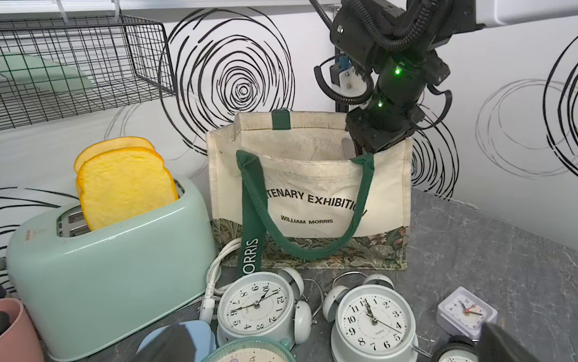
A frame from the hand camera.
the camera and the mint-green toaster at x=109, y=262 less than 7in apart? No.
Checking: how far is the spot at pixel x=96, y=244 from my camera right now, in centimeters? 42.1cm.
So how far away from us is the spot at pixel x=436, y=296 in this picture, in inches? 18.8in.
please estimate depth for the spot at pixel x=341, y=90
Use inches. 17.6in.
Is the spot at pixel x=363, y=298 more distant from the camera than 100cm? No.
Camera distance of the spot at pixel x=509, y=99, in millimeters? 564mm.
